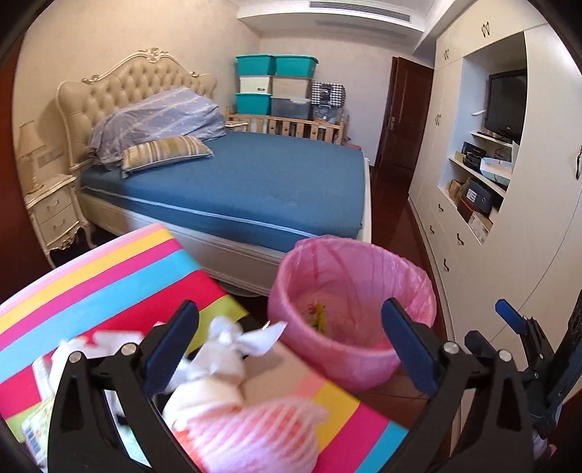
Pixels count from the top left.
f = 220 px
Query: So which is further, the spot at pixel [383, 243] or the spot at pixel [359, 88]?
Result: the spot at pixel [359, 88]
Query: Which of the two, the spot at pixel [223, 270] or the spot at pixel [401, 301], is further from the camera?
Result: the spot at pixel [223, 270]
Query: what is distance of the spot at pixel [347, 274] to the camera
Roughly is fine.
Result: 17 in
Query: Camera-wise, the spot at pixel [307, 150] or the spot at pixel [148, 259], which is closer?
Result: the spot at pixel [148, 259]
